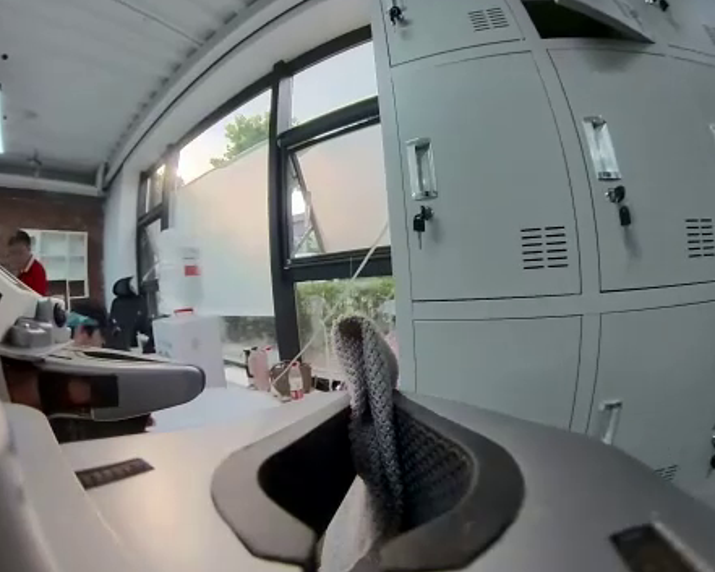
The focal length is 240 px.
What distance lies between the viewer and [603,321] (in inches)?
10.15

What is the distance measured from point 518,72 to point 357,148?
3.699 feet

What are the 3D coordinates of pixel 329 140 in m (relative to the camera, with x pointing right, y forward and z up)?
(-0.183, 1.355, 0.890)

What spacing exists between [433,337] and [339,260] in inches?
36.80

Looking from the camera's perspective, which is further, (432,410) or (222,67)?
(222,67)

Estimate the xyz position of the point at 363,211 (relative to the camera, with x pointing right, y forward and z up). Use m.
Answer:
(0.032, 1.285, 0.403)

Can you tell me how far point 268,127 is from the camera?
1.521 meters

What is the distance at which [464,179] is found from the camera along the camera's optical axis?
0.339 meters

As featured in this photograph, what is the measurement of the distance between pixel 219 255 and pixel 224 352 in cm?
78.7

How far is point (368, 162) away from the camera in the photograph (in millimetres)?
1255

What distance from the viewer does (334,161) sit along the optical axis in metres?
1.356

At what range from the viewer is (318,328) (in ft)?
4.912

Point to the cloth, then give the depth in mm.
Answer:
(370, 401), 93 mm

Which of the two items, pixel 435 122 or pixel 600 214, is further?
pixel 435 122

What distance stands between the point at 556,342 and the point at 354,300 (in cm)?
116.3

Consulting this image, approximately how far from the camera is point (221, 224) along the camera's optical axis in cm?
179.1

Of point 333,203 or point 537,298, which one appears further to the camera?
point 333,203

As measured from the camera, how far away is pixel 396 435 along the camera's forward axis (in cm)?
8.8
